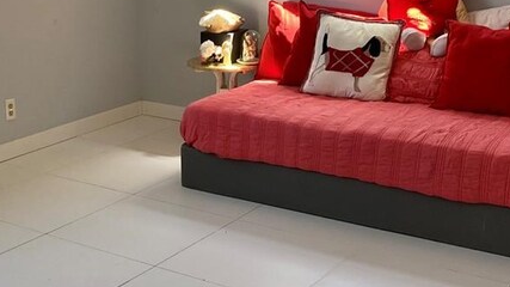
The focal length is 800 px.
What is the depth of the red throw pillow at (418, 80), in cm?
379.5
